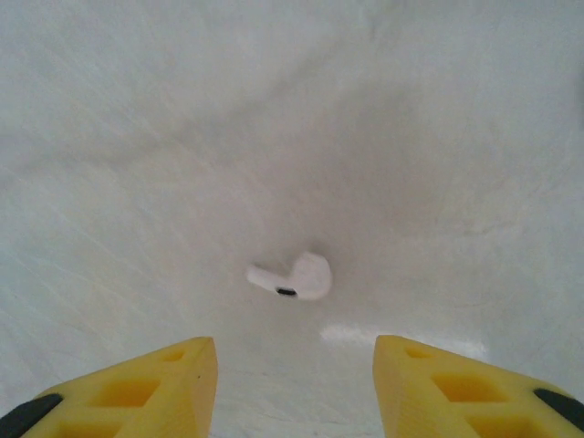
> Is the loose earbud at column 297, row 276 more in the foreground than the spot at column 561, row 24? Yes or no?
no
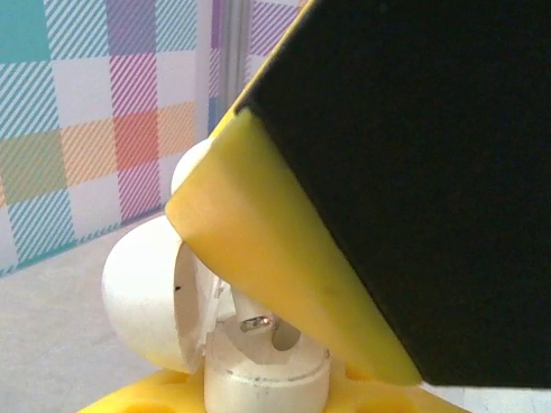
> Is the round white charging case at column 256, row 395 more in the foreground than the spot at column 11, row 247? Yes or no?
yes
